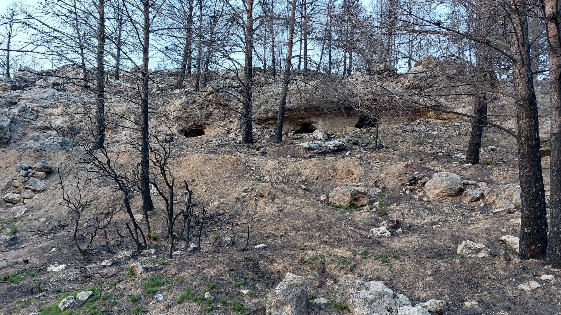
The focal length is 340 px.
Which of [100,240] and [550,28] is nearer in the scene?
[550,28]

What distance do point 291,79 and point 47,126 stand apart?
1065 centimetres

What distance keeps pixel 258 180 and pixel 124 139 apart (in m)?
7.37

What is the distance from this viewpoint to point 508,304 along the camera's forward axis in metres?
3.83

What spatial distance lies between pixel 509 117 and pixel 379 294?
10.8 meters

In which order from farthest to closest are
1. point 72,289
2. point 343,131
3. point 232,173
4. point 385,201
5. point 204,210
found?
1. point 343,131
2. point 232,173
3. point 385,201
4. point 204,210
5. point 72,289

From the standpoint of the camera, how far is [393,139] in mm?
12406

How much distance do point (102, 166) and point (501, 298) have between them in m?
6.41

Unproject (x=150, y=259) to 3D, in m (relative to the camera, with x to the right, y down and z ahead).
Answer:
(-2.02, 1.59, 5.27)

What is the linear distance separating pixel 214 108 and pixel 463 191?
10.7 m

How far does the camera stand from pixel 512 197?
22.4 ft

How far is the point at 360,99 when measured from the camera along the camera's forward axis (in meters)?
5.34

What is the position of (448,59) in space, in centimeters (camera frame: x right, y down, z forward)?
(267, -155, 538)

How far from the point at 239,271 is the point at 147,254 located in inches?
73.8

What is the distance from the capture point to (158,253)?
221 inches

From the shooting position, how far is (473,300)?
400 centimetres

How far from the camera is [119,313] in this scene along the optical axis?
387 centimetres

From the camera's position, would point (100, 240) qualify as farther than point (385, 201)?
No

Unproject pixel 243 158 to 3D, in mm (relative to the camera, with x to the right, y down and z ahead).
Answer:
(-1147, 23, 10492)

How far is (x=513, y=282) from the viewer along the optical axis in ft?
13.9

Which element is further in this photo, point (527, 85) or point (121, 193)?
point (121, 193)

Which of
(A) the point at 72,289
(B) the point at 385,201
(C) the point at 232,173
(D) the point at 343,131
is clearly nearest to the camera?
(A) the point at 72,289

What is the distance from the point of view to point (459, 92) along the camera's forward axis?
273 inches
